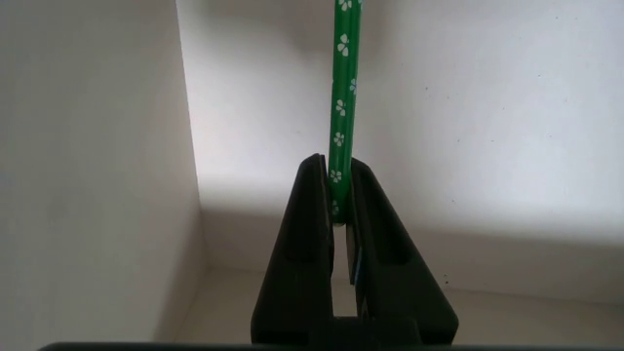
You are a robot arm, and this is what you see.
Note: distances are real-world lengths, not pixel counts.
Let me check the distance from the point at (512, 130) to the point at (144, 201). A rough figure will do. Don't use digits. Twenty centimetres.
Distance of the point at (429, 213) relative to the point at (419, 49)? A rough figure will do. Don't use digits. Ten centimetres.
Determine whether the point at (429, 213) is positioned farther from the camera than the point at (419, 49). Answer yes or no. Yes.
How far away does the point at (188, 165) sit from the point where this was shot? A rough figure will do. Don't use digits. Nineteen centimetres.
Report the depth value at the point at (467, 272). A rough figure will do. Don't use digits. Twenty-three centimetres.
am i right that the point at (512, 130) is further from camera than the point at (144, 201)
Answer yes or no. Yes.
